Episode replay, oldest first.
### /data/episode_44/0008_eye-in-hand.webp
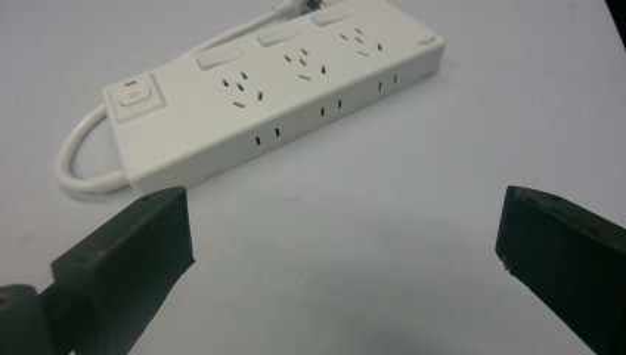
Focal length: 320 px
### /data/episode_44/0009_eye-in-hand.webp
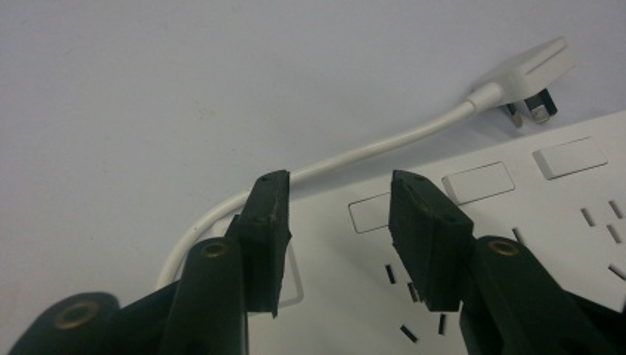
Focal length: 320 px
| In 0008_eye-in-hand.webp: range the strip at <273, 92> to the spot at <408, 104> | 9.0 cm. |
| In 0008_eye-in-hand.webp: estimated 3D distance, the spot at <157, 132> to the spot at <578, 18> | 33.3 cm. |
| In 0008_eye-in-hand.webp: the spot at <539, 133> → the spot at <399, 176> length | 9.4 cm. |
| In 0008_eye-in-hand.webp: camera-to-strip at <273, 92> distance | 19.2 cm. |
